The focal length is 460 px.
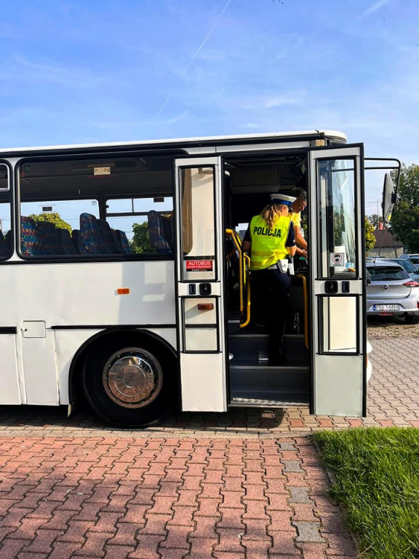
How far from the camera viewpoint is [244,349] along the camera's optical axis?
5.11m

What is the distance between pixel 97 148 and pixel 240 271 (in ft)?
6.30

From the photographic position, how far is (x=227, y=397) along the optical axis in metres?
4.39

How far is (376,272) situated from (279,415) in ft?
23.0

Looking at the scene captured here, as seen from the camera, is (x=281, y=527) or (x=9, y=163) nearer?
(x=281, y=527)

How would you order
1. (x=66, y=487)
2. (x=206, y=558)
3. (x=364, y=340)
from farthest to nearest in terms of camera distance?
(x=364, y=340) → (x=66, y=487) → (x=206, y=558)

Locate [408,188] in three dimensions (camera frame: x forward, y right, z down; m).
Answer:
(38.44, 16.75, -7.63)

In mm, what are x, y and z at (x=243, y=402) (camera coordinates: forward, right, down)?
(4410, 327, 1184)

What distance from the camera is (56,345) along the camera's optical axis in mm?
4629

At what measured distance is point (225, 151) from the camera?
173 inches

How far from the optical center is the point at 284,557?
104 inches

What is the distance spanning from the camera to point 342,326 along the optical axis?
4.23 meters

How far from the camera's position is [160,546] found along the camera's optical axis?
2.77m

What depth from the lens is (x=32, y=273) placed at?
4.62 metres

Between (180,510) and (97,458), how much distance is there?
119 centimetres

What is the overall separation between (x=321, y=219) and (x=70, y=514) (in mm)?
3163

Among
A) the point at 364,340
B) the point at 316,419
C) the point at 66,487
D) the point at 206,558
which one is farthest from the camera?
the point at 316,419

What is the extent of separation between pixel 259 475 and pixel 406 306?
8.25 m

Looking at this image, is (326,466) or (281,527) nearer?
(281,527)

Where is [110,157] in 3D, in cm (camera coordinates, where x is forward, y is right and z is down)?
(459, -99, -123)

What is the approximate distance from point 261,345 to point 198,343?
0.97 metres

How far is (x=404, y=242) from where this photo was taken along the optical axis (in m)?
40.5
